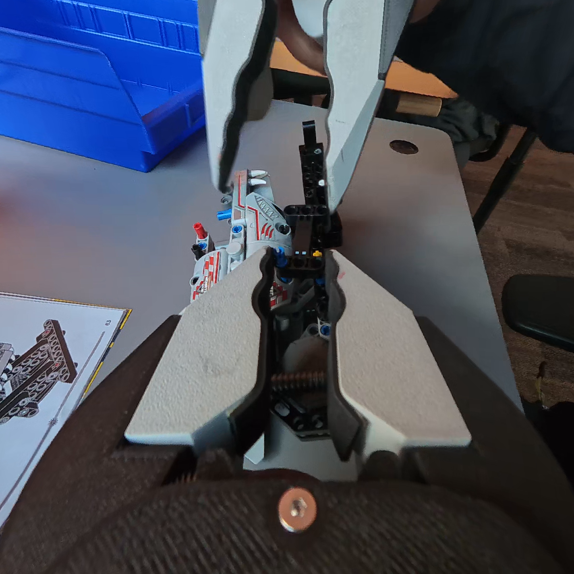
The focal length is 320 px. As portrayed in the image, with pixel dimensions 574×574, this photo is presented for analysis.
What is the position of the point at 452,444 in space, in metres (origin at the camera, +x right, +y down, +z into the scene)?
(0.032, 0.031, 0.062)

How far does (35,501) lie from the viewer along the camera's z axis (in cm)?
5.7

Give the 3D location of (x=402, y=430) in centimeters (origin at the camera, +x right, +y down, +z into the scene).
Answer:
(2.3, 2.9, 6.4)

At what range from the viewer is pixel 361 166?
1.155ft

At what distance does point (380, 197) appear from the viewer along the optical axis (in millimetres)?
315

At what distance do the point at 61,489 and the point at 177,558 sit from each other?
0.087 ft

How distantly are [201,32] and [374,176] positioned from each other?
225 mm

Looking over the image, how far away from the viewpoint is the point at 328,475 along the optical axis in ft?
0.516

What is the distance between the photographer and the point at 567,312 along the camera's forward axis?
0.909 feet

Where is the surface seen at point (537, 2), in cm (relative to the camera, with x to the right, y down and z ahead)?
(15.0, -17.0, 18.6)

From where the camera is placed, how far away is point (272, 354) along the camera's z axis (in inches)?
5.83

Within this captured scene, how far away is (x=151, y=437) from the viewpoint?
0.214 feet

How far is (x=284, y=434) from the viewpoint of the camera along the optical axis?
168 mm

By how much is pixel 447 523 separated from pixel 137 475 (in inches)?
2.04

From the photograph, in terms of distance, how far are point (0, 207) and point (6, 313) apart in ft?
0.384

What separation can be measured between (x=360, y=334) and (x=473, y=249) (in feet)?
0.784

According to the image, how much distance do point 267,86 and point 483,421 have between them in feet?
0.692

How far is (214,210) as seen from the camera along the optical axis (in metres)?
0.285
